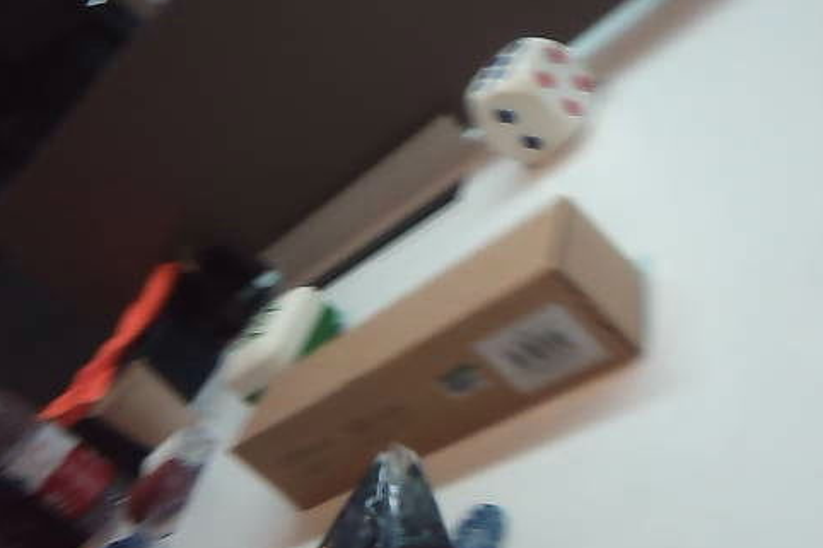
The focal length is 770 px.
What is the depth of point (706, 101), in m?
0.536
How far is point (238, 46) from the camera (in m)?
0.855
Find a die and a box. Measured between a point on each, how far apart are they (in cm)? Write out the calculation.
Die: pixel (528, 101), depth: about 63.3 cm
Box: pixel (441, 371), depth: about 42.8 cm
Offset across the image: about 17.7 cm
Depth offset = 63.3 - 42.8 = 20.5 cm
Straight-line distance = sqrt(offset across the image^2 + depth offset^2) = sqrt(17.7^2 + 20.5^2) = 27.1 cm
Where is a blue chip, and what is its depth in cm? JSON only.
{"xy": [478, 535], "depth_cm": 37.7}
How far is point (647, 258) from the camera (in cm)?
44.6
